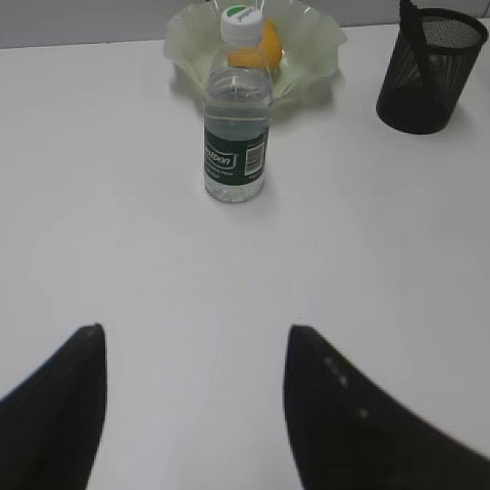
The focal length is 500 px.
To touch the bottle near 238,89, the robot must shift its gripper 1.6 in right, 1.4 in up and 12.4 in forward.
